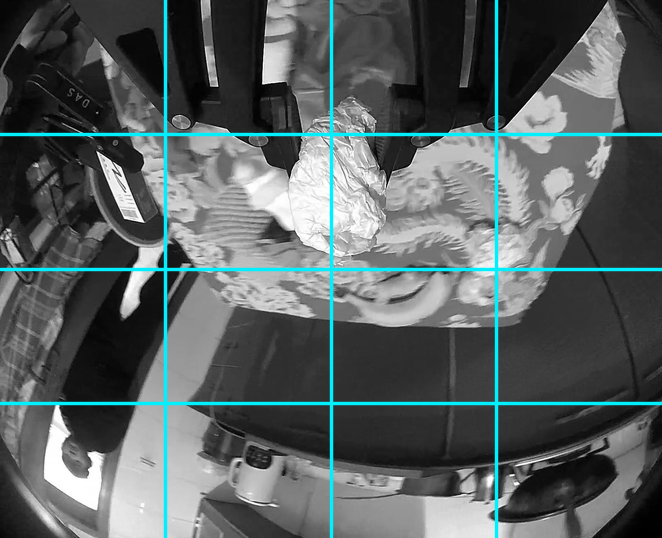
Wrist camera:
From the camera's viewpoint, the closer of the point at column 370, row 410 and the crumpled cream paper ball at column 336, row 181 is the crumpled cream paper ball at column 336, row 181.
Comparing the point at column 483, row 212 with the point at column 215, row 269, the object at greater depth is the point at column 215, row 269.
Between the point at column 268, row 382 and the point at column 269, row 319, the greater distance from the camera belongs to the point at column 269, row 319.
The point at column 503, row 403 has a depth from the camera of 32.8 cm.
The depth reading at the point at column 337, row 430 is 50.5 cm.
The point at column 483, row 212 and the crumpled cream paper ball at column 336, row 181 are 20.4 cm apart.
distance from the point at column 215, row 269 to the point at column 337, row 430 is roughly 45.7 cm
